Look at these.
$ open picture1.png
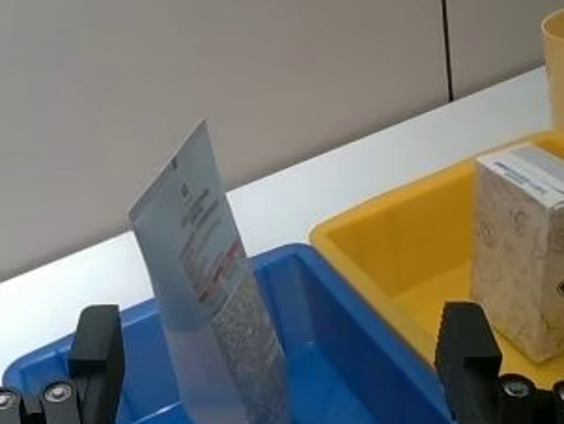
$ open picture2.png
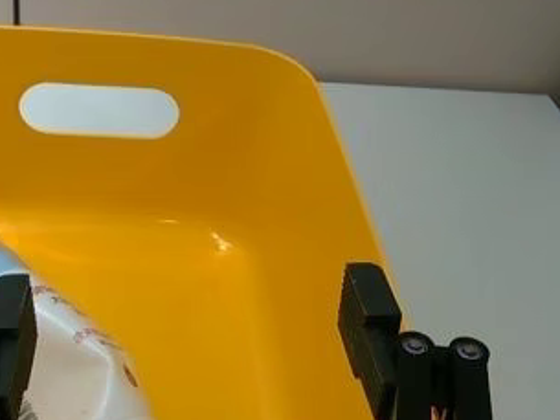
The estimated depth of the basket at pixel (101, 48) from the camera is 0.31 metres.
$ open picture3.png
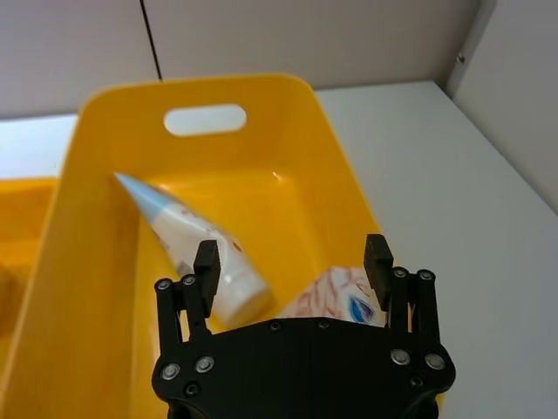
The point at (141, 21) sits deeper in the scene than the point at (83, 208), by 0.15 metres.
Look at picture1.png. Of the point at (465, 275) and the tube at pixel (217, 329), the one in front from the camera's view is the tube at pixel (217, 329).
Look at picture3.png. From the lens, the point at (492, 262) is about 0.34 metres away.
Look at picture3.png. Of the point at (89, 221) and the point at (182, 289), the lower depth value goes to the point at (182, 289).
